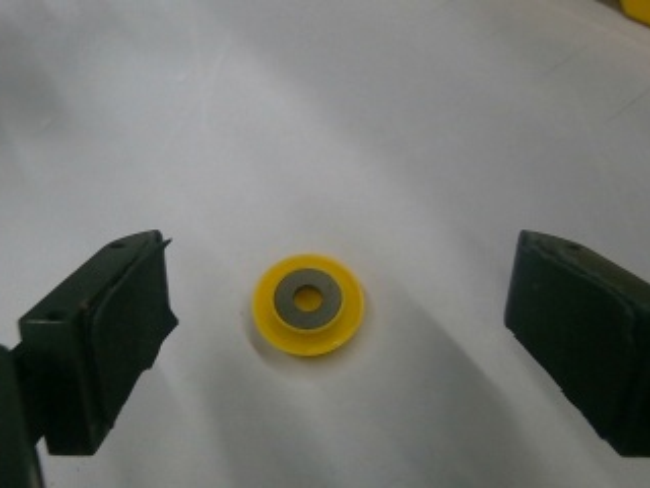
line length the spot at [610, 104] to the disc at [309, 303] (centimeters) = 13.6
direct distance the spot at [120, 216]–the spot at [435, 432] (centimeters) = 11.2
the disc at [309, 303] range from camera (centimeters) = 11.8
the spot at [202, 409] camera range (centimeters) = 10.7
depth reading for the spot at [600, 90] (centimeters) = 17.0
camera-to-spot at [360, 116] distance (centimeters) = 16.4
